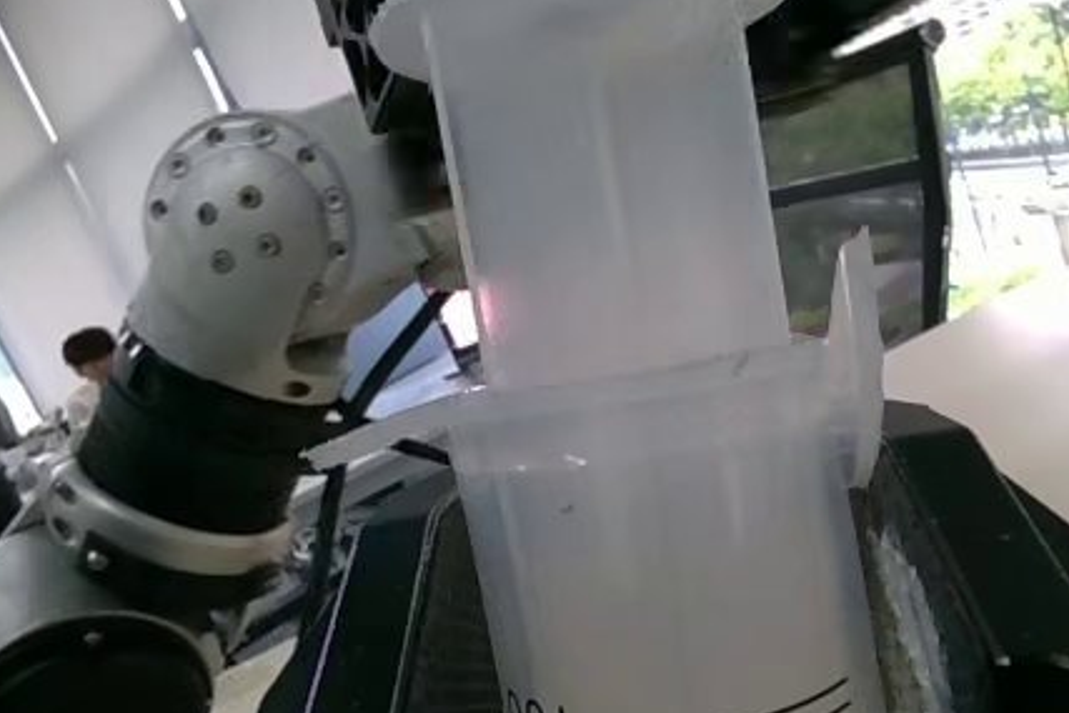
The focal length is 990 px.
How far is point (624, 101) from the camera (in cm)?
7.9
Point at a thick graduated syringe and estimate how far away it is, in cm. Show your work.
Location: (652, 489)
Edge pixels: (450, 448), (828, 398)
Size in pixels = √((828 − 450)² + (448 − 398)²) = 381 px
True size ≈ 3.1 cm
Distance = focal length × true size / size in pixels = 990 × 3.1 / 381 = 8.1 cm
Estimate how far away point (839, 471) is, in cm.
8.1
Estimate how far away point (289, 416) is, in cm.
26.1
